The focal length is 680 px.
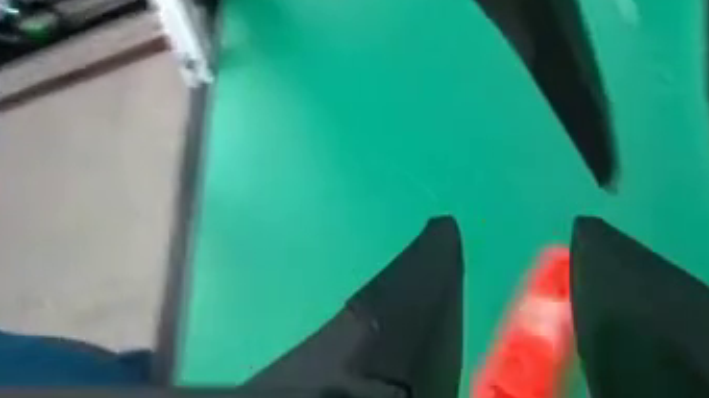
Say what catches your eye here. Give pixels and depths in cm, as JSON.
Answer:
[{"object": "candy", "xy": [524, 340], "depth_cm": 31.4}]

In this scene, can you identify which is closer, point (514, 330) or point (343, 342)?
point (343, 342)

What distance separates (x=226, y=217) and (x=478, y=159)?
180 millimetres

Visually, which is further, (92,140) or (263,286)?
(92,140)

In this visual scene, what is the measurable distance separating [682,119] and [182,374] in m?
0.323

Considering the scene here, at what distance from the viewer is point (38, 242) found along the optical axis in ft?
6.223

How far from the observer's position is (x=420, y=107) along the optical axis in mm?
427

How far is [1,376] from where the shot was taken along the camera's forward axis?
1.759 ft

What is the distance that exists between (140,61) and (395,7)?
170.1 centimetres

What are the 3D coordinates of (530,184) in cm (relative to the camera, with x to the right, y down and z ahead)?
(9.7, -0.8, 36.4)

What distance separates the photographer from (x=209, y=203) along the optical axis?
19.11 inches

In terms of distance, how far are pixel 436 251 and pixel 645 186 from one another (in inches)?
10.87

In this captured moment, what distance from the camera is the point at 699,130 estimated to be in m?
0.326

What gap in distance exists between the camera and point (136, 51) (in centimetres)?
206.4

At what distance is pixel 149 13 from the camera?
620 mm

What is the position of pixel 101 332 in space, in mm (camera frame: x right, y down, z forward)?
(-559, 296, 1644)

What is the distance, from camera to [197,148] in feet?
1.693

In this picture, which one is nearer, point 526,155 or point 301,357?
point 301,357
